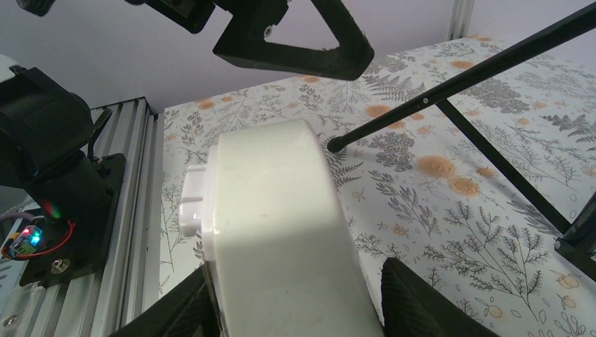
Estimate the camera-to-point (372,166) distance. ~36.7 cm.
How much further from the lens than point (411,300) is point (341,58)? ~5.8 cm.
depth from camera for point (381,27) ~66.3 cm.
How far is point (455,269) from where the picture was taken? ~25.2 cm.
